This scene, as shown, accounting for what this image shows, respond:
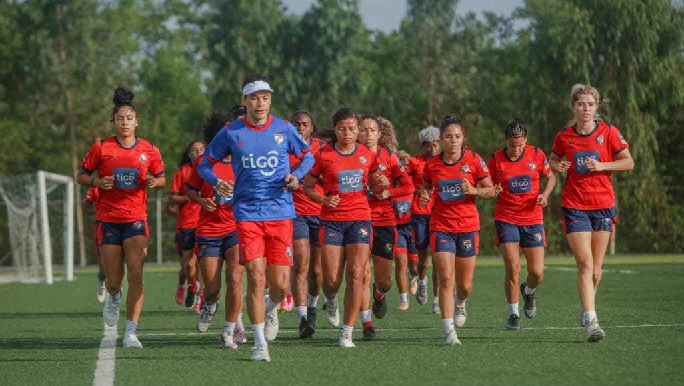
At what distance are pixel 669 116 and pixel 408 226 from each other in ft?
161

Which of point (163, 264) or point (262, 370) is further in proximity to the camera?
point (163, 264)

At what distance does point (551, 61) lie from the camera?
7057cm

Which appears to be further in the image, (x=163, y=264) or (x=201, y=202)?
(x=163, y=264)

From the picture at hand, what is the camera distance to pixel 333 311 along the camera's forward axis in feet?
65.5

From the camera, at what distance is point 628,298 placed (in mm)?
26749

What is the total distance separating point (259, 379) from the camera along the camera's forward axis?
1321 cm

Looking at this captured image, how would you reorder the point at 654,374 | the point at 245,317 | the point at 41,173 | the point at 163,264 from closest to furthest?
the point at 654,374 → the point at 245,317 → the point at 41,173 → the point at 163,264

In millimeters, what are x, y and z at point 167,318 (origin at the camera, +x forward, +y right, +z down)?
(24669, -2268, 1626)

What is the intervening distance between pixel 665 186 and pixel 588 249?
2242 inches

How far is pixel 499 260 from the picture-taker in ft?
217

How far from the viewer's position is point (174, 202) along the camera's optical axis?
23069mm

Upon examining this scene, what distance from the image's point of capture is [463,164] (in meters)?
17.8

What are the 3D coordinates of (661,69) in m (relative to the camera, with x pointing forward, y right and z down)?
(69.06, 11.64, -4.48)

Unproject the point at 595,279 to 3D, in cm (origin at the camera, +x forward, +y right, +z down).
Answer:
(1847, 247, 84)

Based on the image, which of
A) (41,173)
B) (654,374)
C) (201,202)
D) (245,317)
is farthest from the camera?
(41,173)

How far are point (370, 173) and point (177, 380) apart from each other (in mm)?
5380

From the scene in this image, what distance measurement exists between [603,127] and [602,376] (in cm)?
579

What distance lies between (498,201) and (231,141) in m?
4.88

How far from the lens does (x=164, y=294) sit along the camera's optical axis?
114ft

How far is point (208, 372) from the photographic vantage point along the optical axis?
13949 mm

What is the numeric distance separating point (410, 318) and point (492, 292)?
8.44 metres
